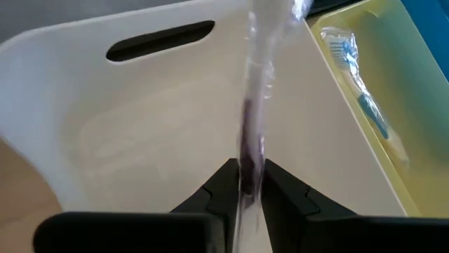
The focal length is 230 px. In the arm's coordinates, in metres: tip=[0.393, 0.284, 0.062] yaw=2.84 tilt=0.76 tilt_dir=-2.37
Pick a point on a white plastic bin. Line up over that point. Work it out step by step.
White plastic bin: pixel (140, 133)
Spot straight below the gripper: (247, 168)
Error right in the image ≈ -0.048 m
Error up in the image ≈ 0.026 m
Image right, in the arm's axes = (cos(yaw), sin(yaw)) = (cos(2.84), sin(2.84)) = (-0.955, 0.297)
Image up, in the arm's axes = (-sin(yaw), cos(yaw)) = (-0.297, -0.955)
Move = error right · image right + error up · image up = -0.048 · (-0.955, 0.297) + 0.026 · (-0.297, -0.955) = (0.038, -0.039) m
Target = tip + move = (0.393, 0.284) + (0.038, -0.039) = (0.431, 0.245) m
Length of the move = √(0.038² + (-0.039)²) = 0.054 m
Lined up already (within 0.02 m)? 0.054 ≥ 0.02, so no
